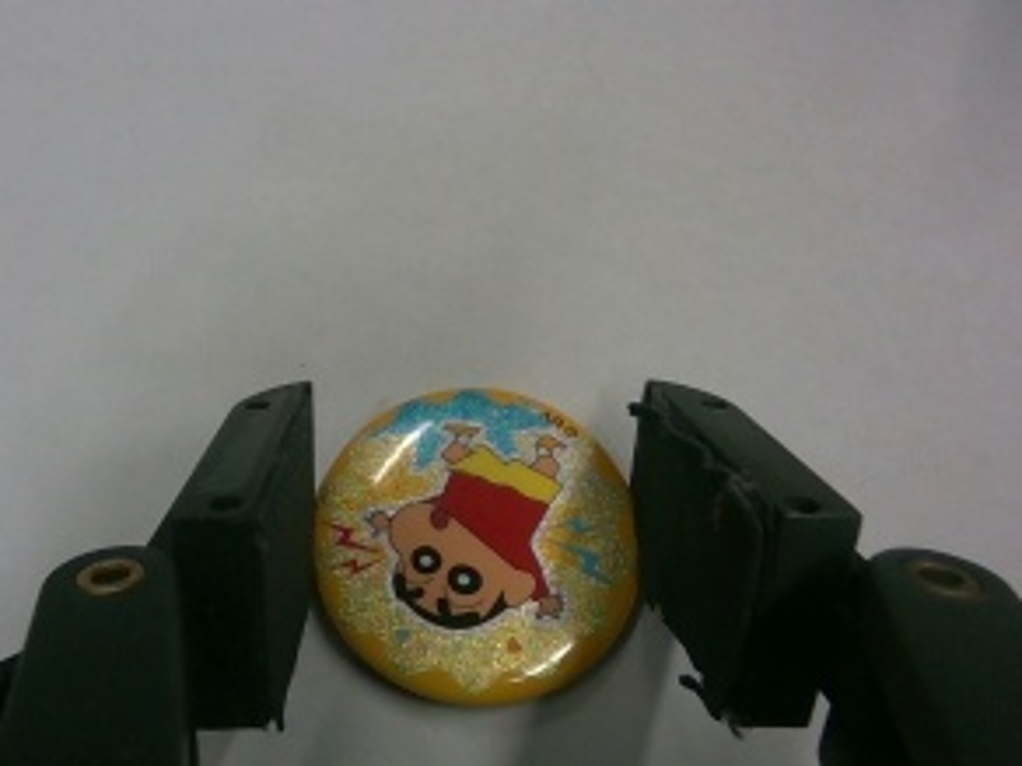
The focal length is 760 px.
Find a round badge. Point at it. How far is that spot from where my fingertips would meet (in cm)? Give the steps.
Where the fingertips would meet: at (470, 470), depth ≈ 11.4 cm
Round badge: at (474, 557), depth ≈ 8.8 cm
Forward = object depth - fingertip depth = 8.8 - 11.4 = -2.6 cm
Right of the fingertips ≈ -0.2 cm
Down from the fingertips ≈ 0.8 cm
Total distance = sqrt(forward^2 + right^2 + down^2) = sqrt((-2.6)^2 + (-0.2)^2 + 0.8^2) = 2.7 cm
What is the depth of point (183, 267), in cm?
13.1
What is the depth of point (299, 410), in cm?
9.2
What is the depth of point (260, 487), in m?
0.07
